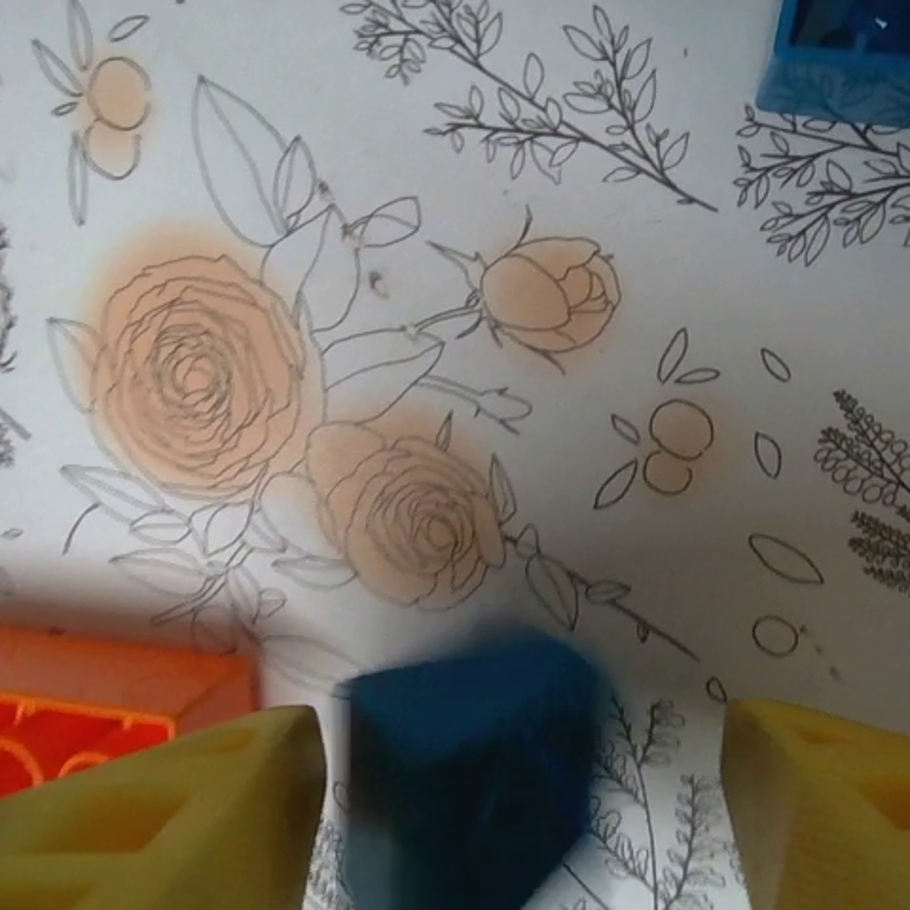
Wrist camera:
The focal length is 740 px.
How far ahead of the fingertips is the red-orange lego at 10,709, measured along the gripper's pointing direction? ~1.7 centimeters.
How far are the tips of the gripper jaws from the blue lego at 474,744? ~0.8 centimeters.
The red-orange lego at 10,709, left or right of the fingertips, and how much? Left by 7.9 centimeters.
